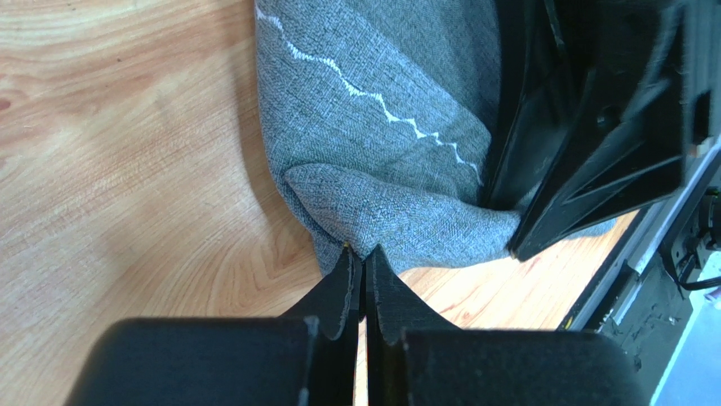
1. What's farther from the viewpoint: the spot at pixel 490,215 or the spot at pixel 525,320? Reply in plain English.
Probably the spot at pixel 525,320.
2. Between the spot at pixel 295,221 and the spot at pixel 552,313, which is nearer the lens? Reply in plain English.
The spot at pixel 295,221 is closest.
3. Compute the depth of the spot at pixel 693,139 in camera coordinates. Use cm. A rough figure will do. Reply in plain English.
It's 16 cm away.
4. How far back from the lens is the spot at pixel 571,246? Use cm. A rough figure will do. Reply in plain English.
28 cm from the camera.
